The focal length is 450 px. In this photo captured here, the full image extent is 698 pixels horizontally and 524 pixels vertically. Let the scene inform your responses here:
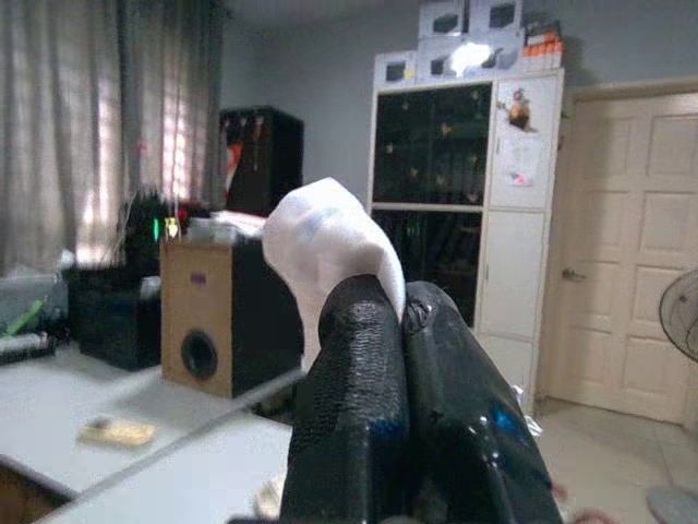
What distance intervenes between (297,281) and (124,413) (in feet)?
3.295

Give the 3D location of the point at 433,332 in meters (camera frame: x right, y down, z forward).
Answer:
(0.014, 0.011, 0.073)

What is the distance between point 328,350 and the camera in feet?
0.225

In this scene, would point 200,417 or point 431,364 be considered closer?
point 431,364

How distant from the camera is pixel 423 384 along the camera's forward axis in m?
0.064

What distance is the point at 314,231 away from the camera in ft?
0.325

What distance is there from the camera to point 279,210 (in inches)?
4.16

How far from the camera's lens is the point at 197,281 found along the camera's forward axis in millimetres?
970

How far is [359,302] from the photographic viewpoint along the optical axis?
7.7cm

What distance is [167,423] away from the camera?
91.0cm

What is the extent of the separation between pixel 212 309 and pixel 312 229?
0.909m

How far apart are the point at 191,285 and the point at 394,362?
38.47 inches

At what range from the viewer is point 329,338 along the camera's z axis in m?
0.071

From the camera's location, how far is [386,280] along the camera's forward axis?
0.290 ft

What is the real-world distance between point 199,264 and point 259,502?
0.496 metres

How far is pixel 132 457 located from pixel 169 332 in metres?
0.307

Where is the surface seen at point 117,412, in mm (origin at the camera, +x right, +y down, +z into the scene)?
(-484, 313, 949)

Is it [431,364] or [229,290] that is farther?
[229,290]

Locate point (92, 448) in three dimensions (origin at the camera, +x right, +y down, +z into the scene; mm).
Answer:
(-454, 329, 805)

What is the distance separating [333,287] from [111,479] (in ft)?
2.663
